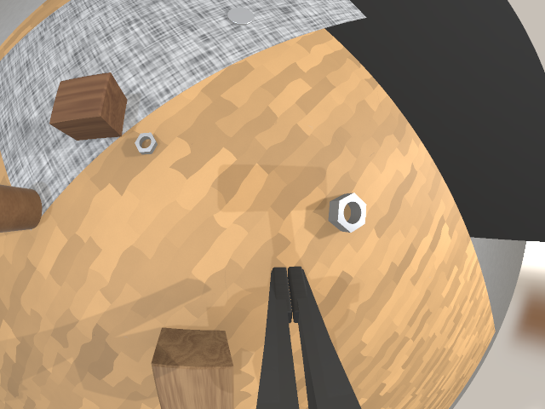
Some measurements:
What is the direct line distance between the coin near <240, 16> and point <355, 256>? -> ~230 mm.
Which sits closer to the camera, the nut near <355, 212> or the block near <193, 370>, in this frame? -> The block.
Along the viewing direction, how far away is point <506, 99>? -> ~249 mm.
